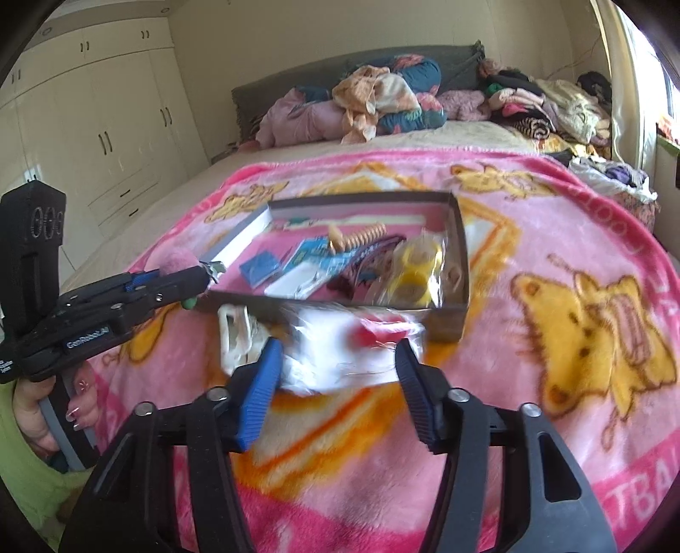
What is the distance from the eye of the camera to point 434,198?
1.096ft

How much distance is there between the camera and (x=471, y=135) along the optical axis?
0.84 m

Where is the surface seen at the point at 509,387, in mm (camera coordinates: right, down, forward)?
(118, 75, 139)

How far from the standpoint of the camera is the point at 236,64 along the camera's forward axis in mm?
1761

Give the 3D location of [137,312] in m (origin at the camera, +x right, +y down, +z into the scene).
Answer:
(-0.108, 0.018, 0.110)

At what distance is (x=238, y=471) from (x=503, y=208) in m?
0.45

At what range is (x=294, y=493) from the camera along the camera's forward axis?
0.12m

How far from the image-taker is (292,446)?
153 mm

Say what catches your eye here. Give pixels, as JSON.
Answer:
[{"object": "blurred clear bag", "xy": [340, 349]}]

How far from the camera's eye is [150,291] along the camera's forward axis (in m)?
0.12

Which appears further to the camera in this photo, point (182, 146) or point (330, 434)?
point (182, 146)

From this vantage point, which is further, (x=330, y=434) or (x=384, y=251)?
(x=384, y=251)

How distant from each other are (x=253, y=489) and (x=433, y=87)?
1559mm

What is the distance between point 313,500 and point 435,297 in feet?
0.54

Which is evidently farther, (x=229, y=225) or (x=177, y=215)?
(x=177, y=215)

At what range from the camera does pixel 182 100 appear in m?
2.00

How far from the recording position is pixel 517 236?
26.8 centimetres

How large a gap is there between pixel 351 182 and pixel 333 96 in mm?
911
